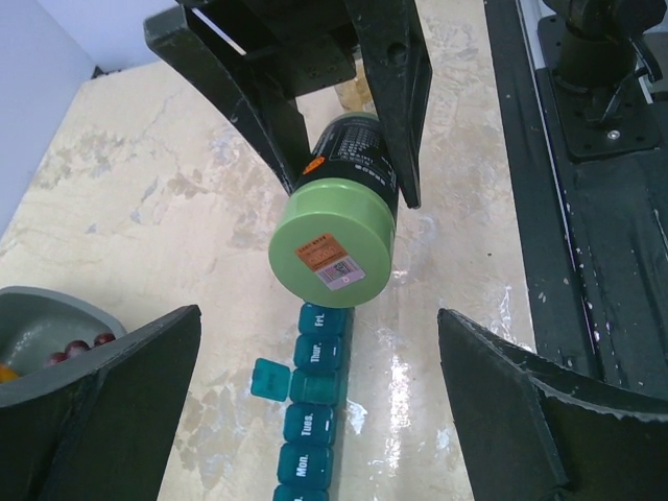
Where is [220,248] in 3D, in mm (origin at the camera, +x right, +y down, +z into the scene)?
(-134, -5, 453)

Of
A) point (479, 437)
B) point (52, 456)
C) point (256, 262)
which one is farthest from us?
point (256, 262)

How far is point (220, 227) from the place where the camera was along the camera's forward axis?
1.537ft

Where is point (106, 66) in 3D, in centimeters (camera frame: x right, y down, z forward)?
(-45.7, -36.7, 78.7)

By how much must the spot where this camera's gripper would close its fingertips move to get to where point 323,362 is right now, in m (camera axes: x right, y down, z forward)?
(-0.006, 0.064, 0.184)

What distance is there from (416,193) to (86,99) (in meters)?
0.747

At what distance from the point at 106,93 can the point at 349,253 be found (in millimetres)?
738

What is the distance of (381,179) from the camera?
0.175 m

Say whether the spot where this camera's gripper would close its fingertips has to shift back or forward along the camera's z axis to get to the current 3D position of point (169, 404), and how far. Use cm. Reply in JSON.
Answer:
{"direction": "back", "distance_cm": 2.8}

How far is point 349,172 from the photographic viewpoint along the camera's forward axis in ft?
0.547

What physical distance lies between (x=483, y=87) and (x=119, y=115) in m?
0.558

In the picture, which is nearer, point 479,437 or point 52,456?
point 52,456

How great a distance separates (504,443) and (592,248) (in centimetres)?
29.3

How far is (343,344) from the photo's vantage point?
343mm

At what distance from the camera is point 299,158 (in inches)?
8.59

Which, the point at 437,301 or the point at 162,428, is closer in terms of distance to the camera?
the point at 162,428

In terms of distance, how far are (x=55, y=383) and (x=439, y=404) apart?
11.10 inches

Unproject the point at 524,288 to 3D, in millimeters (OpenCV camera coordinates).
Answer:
(151, 29, 333)

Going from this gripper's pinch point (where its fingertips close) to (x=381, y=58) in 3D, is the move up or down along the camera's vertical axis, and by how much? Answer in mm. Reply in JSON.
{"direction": "up", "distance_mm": 102}

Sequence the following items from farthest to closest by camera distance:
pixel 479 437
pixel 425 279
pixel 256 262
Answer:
pixel 256 262 > pixel 425 279 > pixel 479 437

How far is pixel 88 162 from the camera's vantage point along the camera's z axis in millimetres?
619

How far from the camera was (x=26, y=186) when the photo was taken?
0.640 meters

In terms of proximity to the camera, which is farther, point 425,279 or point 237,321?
point 237,321

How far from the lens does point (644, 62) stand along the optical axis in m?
0.345

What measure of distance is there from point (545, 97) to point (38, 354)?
0.617 m

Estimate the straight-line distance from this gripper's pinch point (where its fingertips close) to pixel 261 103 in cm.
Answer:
10.7

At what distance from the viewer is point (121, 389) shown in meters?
0.093
